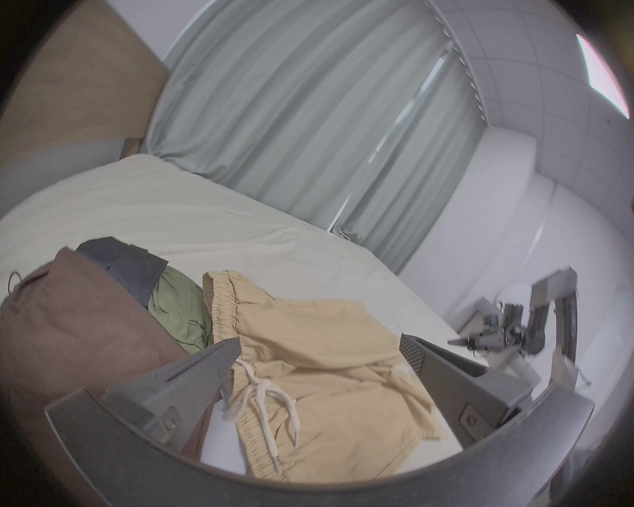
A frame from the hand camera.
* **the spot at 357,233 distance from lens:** 1.55 m
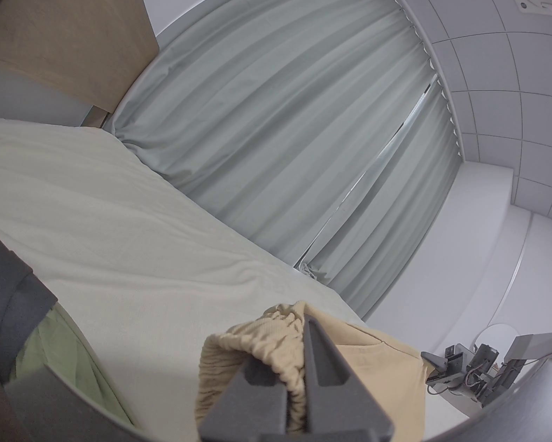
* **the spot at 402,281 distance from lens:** 1.76 m
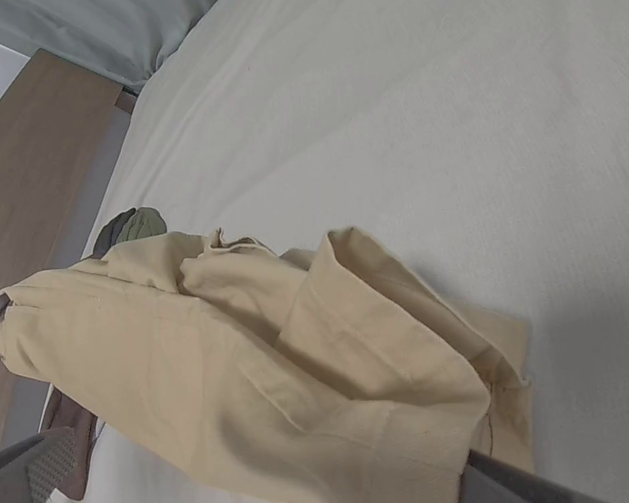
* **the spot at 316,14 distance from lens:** 0.42 m
